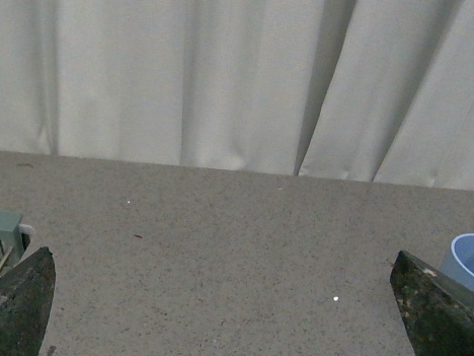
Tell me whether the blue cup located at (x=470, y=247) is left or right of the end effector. Right
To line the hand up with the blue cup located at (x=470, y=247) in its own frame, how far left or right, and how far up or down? Right 27.8 cm, then down 18.1 cm
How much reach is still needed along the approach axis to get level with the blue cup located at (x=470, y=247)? 23.8 cm
